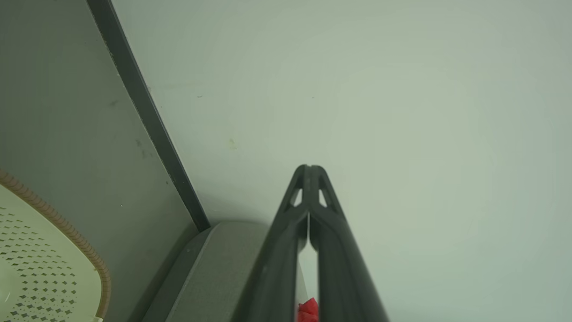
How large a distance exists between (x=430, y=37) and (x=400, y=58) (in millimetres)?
60

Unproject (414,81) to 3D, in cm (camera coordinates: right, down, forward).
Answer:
(25.7, -15.9, 49.2)

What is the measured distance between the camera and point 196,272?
2.162ft

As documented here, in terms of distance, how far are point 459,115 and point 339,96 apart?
0.828 ft

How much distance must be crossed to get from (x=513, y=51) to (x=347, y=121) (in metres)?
0.330

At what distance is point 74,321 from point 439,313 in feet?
3.445

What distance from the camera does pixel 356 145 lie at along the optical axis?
1.941 ft

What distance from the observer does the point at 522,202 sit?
56.7 cm

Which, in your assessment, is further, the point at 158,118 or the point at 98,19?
the point at 158,118

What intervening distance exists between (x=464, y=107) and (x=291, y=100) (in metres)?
0.359

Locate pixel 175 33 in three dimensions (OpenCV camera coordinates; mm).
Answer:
(-219, -255, 529)

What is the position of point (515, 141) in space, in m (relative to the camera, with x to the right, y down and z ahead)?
(0.493, -0.043, 0.501)

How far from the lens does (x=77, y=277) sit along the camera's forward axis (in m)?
0.374

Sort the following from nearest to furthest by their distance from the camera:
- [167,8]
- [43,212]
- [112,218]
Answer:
[43,212] → [167,8] → [112,218]

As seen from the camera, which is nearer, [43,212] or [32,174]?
[43,212]

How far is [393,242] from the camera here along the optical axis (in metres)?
0.729

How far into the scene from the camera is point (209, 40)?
1.720ft

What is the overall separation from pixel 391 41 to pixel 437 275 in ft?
2.355

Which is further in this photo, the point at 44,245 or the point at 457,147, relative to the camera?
the point at 457,147

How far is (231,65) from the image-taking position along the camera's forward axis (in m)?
0.545

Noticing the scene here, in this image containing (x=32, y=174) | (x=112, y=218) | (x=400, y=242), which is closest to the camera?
(x=32, y=174)

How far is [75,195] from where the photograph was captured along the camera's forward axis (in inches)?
19.66

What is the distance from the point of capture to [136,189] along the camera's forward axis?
2.106 ft
